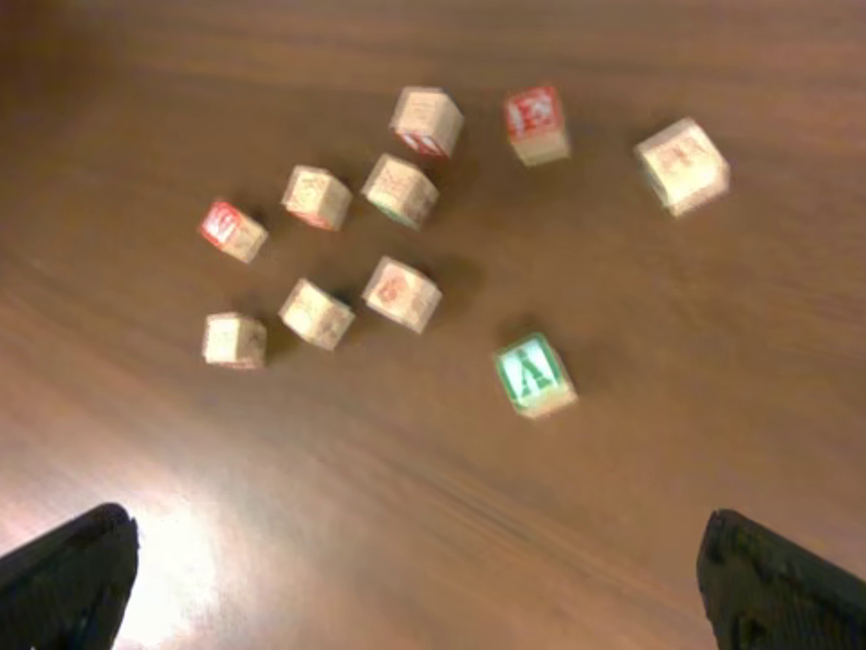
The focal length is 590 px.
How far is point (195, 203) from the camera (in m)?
0.510
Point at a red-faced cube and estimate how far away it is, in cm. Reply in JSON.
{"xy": [237, 235], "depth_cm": 44.2}
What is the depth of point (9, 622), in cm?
6.7
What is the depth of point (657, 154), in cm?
31.4
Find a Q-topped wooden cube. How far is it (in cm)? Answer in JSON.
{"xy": [686, 165], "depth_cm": 30.7}
